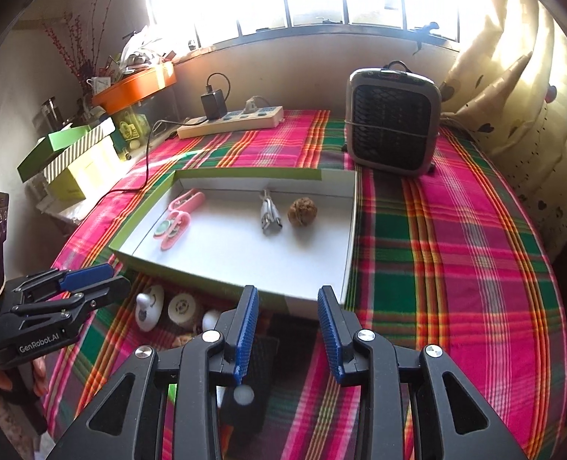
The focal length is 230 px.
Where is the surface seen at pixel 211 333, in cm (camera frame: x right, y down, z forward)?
(-2.8, 3.9, 7.8)

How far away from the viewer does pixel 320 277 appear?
0.184m

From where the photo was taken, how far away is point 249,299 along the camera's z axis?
0.104 m

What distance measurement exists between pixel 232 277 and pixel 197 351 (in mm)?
129

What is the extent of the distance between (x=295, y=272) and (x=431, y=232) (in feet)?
0.472

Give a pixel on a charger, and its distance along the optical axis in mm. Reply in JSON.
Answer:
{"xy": [213, 104], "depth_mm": 437}

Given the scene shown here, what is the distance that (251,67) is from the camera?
0.491 meters

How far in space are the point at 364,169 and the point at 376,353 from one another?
0.258 metres

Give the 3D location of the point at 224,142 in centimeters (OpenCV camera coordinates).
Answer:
(-11.5, -17.3, 41.8)

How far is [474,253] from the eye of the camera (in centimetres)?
17.1

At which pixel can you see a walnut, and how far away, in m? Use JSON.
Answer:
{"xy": [302, 211], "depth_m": 0.211}

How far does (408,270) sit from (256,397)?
0.154m

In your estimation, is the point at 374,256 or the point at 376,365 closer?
the point at 376,365

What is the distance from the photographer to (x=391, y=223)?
21.5 cm

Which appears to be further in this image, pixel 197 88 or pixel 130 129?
pixel 197 88

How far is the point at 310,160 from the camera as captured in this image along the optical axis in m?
0.316

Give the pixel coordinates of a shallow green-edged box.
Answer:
(198, 272)

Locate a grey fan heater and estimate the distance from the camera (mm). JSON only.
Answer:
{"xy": [391, 123], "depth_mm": 222}

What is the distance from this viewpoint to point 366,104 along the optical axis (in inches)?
8.85

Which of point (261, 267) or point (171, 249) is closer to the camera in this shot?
point (261, 267)

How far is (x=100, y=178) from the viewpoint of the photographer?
16.68 inches

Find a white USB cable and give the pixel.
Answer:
[270,215]
